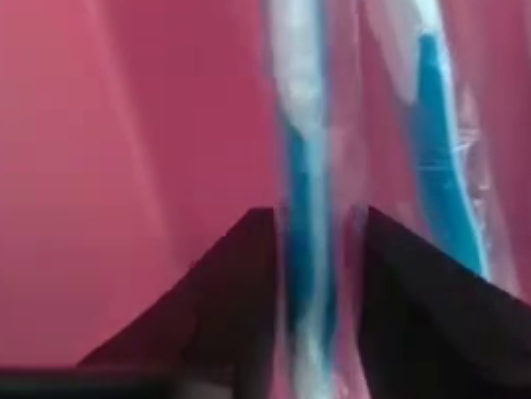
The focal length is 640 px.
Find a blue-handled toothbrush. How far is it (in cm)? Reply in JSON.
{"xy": [405, 10], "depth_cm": 11.3}
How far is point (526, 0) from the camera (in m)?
0.12
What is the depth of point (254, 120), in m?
0.12
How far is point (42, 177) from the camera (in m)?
0.12
